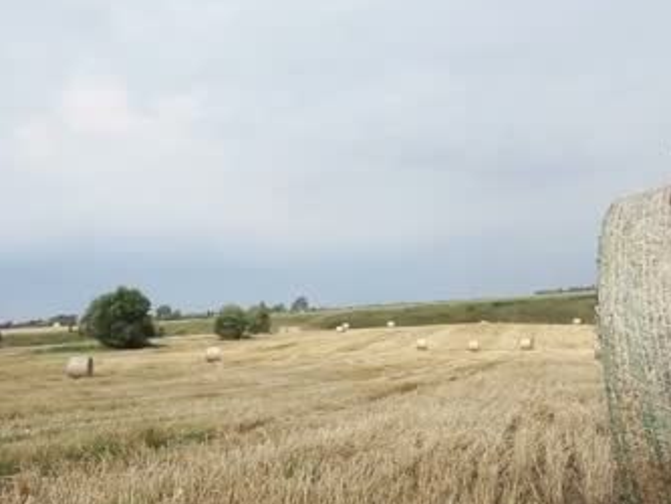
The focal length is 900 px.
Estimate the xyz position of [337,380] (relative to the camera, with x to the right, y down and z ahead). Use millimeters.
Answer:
(41, 2838, 20000)

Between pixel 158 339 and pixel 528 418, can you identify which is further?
pixel 158 339

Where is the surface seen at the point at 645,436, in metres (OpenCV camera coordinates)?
(1.23, 0.73, 3.59)

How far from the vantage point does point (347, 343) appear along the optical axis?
121ft

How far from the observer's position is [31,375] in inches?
977

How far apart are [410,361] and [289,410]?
570 inches

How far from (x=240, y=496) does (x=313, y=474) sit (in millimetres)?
1112

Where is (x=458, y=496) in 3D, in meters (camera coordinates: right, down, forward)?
(0.66, 1.31, 4.85)

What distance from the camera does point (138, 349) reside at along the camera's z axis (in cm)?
4552

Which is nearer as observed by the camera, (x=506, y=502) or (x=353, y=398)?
(x=506, y=502)

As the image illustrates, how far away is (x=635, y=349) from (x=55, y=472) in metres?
4.55

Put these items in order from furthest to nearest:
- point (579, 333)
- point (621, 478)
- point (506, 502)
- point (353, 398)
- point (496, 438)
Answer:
point (579, 333), point (353, 398), point (496, 438), point (506, 502), point (621, 478)

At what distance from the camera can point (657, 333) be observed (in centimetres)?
364

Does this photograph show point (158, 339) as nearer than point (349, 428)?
No

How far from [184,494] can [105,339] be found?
1844 inches

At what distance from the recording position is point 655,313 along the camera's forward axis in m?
3.68

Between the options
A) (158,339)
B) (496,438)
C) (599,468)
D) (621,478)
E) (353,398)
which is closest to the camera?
(621,478)

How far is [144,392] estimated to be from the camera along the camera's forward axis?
17.7m

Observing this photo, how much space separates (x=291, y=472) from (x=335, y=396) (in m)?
8.63

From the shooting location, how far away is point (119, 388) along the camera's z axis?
19.1 meters

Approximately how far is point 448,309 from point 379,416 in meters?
55.5

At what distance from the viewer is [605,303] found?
12.6 ft

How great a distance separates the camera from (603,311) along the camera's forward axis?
3.83 m
